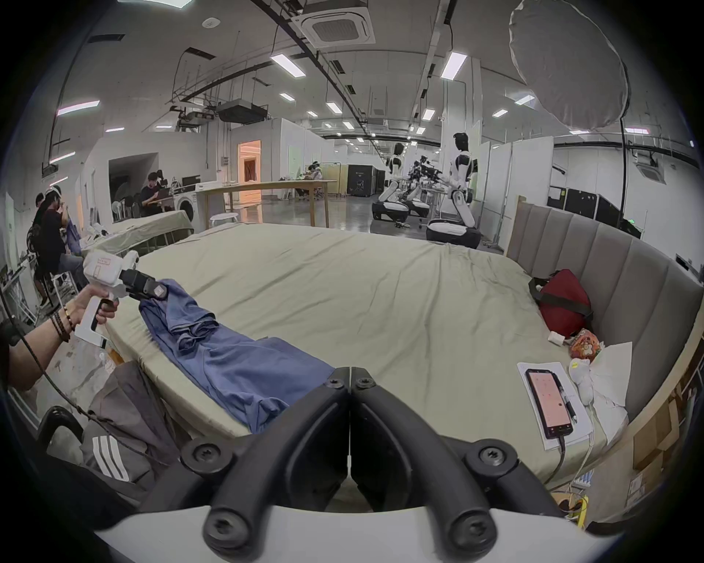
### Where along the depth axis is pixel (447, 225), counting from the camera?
2.342 m

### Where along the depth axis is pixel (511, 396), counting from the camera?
0.264 m

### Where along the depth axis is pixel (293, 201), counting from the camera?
6.382 m

